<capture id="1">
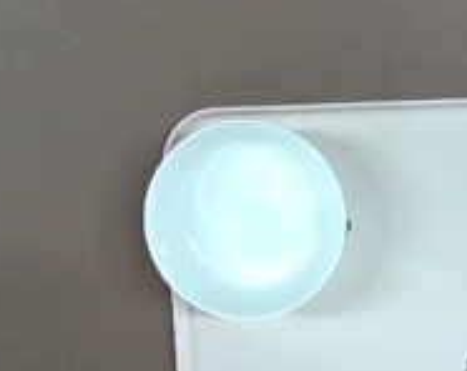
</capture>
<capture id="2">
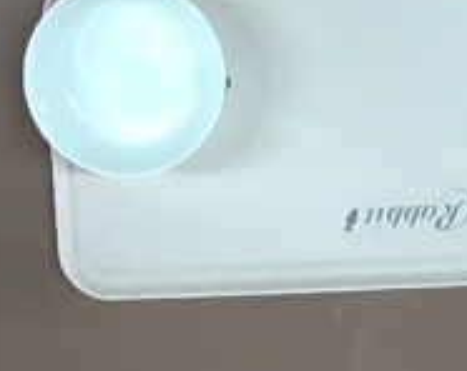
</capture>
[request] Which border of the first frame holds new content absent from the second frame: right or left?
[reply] Left.
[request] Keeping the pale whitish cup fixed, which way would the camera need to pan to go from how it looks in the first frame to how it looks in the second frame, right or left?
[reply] Right.
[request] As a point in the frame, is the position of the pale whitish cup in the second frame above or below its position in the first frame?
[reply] Above.
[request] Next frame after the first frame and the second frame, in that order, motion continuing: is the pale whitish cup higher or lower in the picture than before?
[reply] Higher.
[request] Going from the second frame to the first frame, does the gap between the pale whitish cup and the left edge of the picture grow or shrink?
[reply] Grow.
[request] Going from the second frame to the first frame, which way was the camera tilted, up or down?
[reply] Up.
